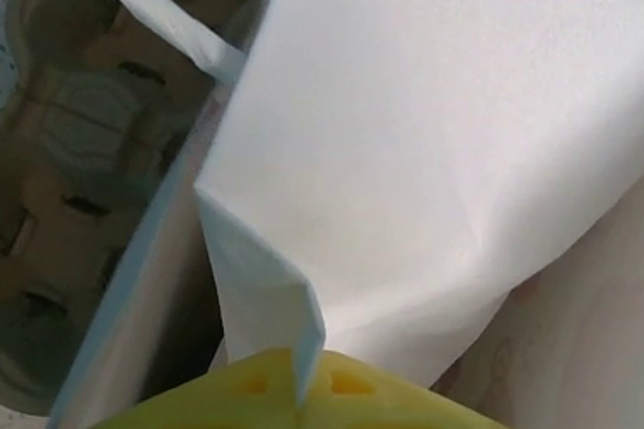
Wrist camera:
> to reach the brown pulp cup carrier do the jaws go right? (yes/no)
No
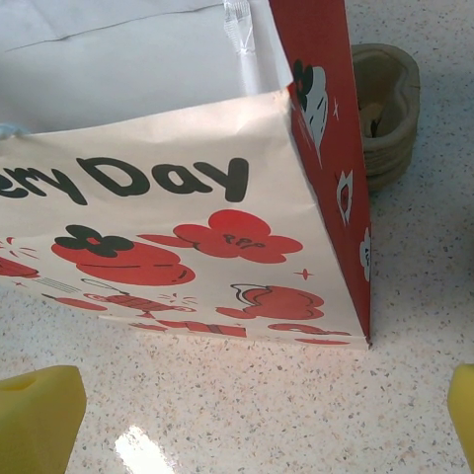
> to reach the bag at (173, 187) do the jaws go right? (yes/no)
No
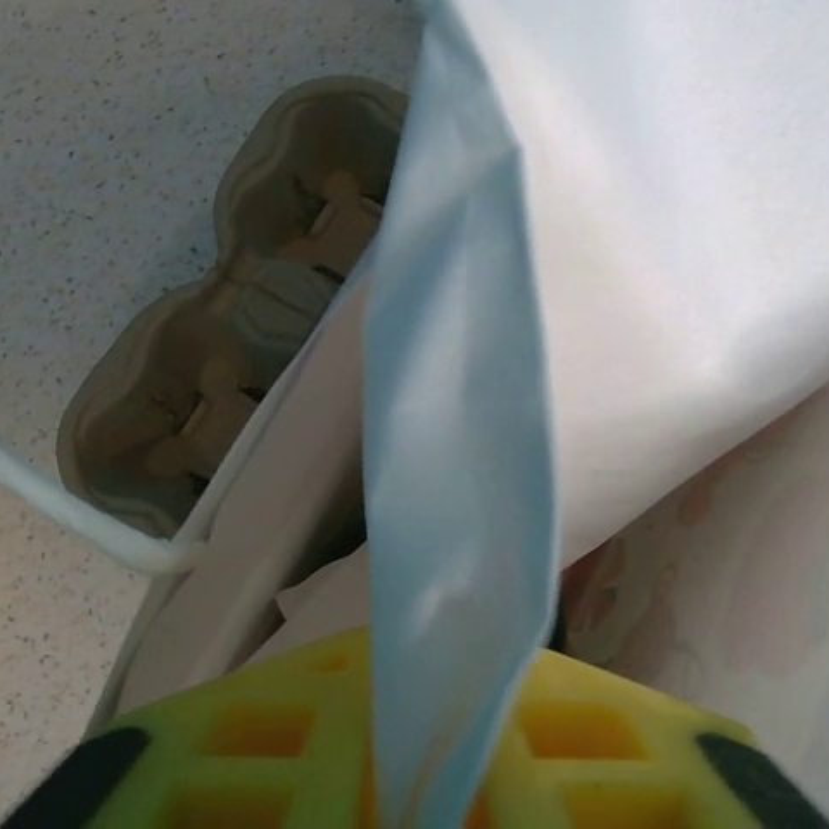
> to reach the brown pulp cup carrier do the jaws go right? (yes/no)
No
